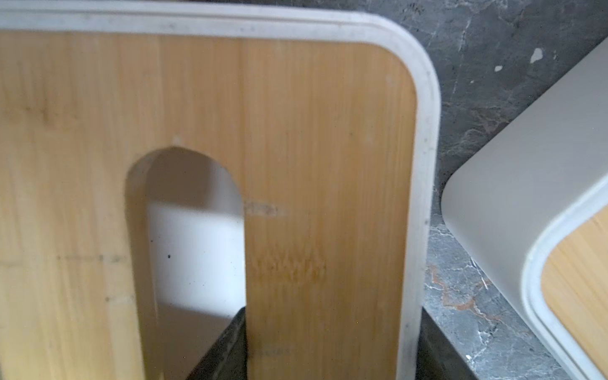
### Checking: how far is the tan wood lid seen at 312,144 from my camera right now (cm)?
The tan wood lid seen at 312,144 sits about 7 cm away.

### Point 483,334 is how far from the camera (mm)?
Estimated at 140 mm.

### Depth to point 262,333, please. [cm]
8 cm or so.

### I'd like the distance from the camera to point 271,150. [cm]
7 cm or so.

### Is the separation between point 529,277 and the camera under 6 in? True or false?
true

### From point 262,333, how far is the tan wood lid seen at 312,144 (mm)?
Close to 49 mm.

